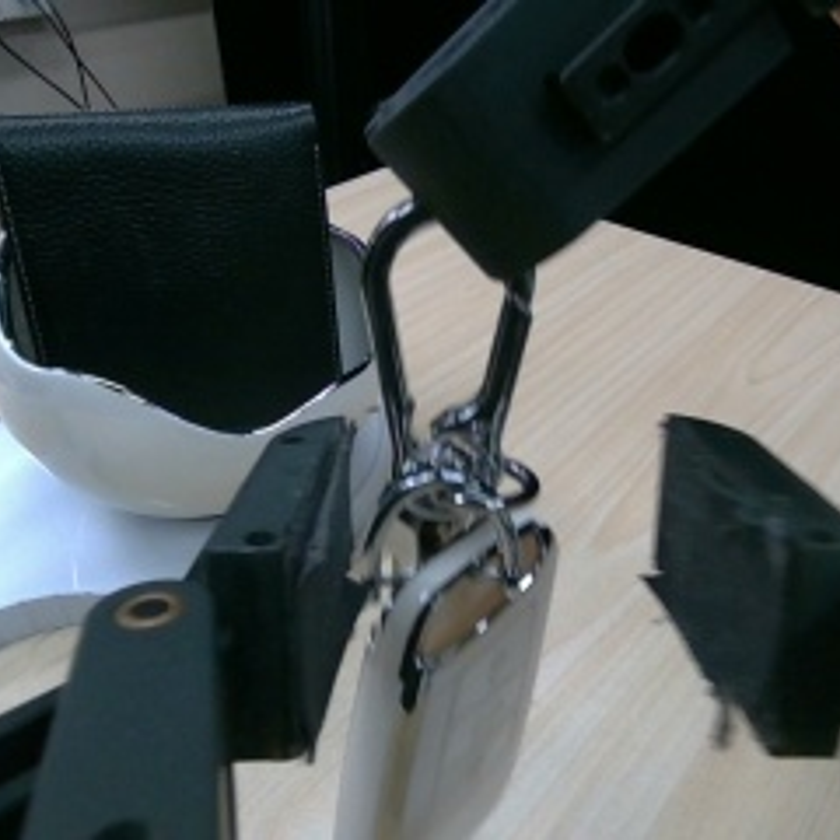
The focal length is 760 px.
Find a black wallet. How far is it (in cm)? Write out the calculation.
Pixel: (162, 201)
Edge pixels: (9, 283), (326, 256)
Apparent span = sqrt((326 - 9)^2 + (283 - 256)^2) = 318 px
Real span: about 9.7 cm
Distance = focal length * real span / apparent span = 760 * 9.7 / 318 = 23.2 cm
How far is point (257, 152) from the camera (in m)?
0.240
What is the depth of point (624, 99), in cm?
9.7
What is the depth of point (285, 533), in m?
0.073
